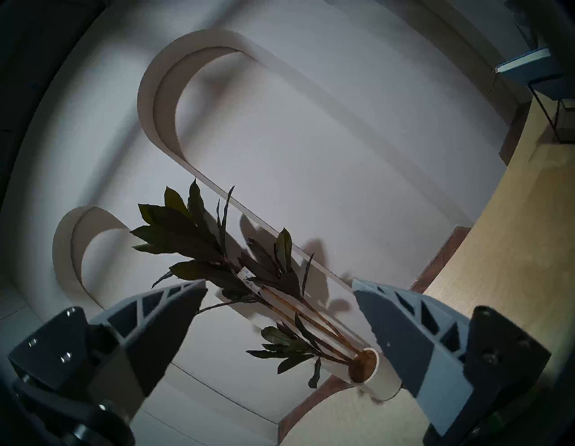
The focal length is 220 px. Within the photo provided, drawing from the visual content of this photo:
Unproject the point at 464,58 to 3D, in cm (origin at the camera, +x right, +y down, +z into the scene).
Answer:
(138.0, -123.5, 125.2)

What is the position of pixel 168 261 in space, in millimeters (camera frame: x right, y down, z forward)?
(-755, 268, 1398)

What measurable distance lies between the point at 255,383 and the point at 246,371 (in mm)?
132

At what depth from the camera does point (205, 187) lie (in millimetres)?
1170

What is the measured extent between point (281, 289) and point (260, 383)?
0.99 metres

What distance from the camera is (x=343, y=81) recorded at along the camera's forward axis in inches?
44.12

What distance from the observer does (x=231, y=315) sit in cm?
142.3

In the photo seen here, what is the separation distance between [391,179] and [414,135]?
0.994 ft

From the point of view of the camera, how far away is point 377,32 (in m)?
1.25

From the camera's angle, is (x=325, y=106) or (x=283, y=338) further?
(x=325, y=106)

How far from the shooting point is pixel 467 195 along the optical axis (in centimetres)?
119.6

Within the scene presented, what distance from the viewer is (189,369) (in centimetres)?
149.3

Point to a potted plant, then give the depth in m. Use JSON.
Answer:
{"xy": [236, 274], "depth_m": 1.016}

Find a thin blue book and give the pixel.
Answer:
[525,66]

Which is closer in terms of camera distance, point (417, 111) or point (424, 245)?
point (417, 111)

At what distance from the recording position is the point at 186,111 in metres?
1.32

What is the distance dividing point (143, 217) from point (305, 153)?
0.96 meters

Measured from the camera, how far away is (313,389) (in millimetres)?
1493
